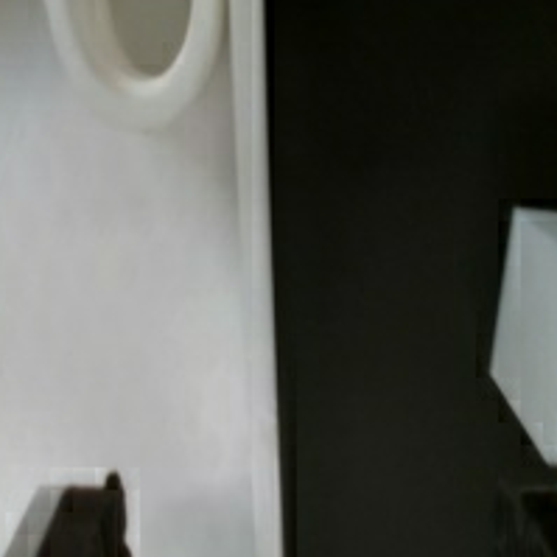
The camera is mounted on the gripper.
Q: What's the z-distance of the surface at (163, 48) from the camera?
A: 0.110m.
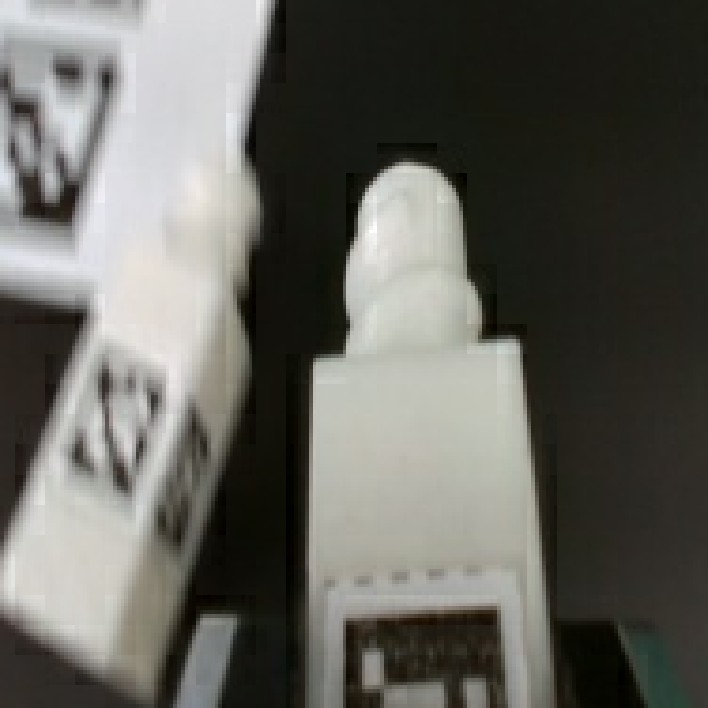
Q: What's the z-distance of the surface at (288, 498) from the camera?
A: 0.182m.
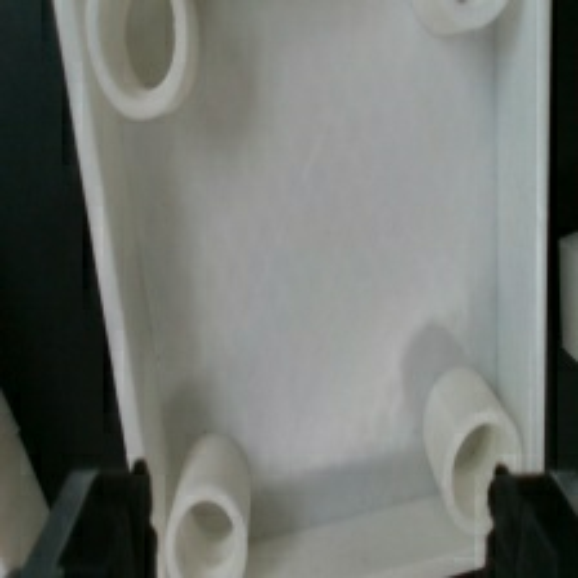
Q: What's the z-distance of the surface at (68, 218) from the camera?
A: 0.169m.
